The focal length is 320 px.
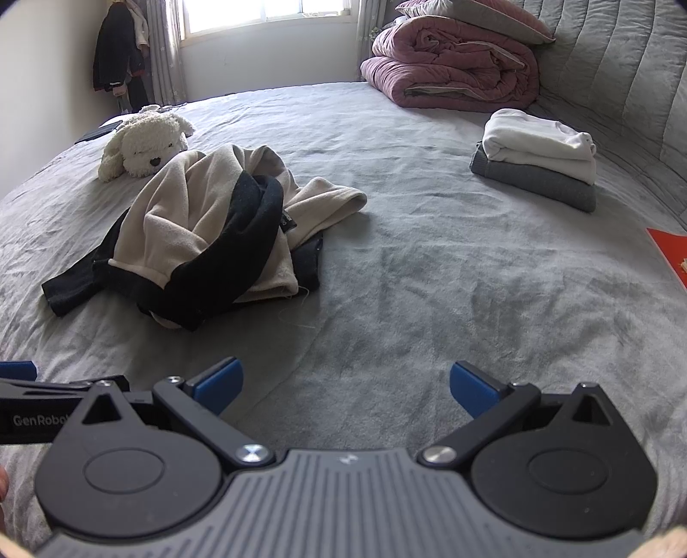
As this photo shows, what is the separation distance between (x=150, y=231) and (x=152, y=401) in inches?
7.23

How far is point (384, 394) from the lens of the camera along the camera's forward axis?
0.179m

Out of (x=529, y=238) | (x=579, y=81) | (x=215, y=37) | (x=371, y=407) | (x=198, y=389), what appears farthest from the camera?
(x=215, y=37)

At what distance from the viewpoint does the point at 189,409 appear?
0.070m

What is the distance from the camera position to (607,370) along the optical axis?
17.1 centimetres

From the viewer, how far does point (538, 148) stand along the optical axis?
357 millimetres

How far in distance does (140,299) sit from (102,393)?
0.535ft

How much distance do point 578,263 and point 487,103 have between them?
0.809 m

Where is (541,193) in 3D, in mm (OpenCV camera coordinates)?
(280, -131, 382)

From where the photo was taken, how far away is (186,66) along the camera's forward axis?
190.8 centimetres

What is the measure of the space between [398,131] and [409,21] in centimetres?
51.5

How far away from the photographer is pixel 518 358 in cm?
19.1

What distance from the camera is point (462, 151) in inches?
19.45

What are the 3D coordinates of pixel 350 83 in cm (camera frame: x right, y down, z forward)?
(2.1, -93.0, 126.5)

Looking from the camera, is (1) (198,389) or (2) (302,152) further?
(2) (302,152)

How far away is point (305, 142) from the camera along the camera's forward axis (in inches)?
21.53

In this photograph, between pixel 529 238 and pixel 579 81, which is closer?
pixel 529 238

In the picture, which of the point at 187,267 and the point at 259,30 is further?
the point at 259,30

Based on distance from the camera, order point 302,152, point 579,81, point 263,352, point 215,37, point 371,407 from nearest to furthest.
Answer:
point 371,407, point 263,352, point 302,152, point 579,81, point 215,37

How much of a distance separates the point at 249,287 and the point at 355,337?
0.261 feet

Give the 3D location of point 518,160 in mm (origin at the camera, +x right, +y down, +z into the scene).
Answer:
(247, -178, 384)

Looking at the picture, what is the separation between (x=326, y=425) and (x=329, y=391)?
0.022 meters

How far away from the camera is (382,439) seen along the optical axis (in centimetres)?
15.7
